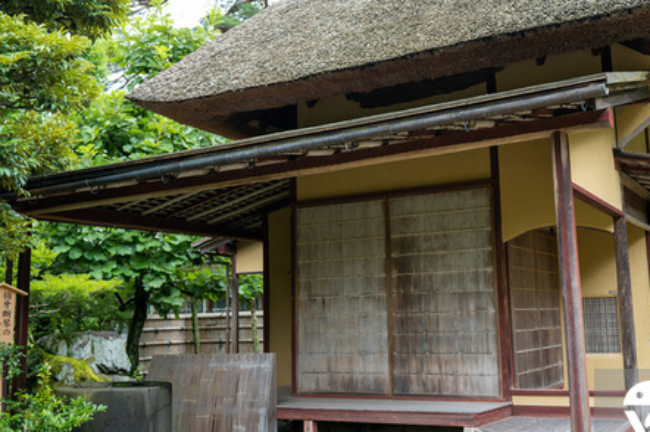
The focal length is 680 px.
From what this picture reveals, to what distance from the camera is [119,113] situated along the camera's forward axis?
31.8 feet

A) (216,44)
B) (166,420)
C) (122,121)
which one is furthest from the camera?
(122,121)

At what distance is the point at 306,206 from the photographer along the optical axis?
697 cm

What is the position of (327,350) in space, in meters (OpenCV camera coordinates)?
(0.03, 1.29, 6.61)

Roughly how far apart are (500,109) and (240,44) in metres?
4.35

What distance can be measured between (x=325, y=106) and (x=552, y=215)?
107 inches

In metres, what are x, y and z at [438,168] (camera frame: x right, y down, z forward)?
(1.06, -0.44, 6.27)

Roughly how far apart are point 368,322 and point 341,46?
8.69 feet

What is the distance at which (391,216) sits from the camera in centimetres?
644

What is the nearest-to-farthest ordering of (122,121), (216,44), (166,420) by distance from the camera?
(166,420), (216,44), (122,121)

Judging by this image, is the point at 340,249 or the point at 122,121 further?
the point at 122,121

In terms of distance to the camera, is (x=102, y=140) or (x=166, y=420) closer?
(x=166, y=420)

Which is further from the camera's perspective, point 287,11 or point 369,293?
point 287,11

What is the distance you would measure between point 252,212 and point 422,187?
2.78 m

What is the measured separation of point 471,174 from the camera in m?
6.12

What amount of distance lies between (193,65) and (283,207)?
1.92 meters

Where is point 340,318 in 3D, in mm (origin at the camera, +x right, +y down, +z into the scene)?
(153, 981, 6589)

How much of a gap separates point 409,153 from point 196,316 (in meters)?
8.18

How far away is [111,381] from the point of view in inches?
262

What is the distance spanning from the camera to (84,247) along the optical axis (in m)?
8.92

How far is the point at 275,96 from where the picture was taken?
6777mm

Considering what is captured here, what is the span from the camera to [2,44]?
182 inches

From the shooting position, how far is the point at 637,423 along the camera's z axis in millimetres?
5659
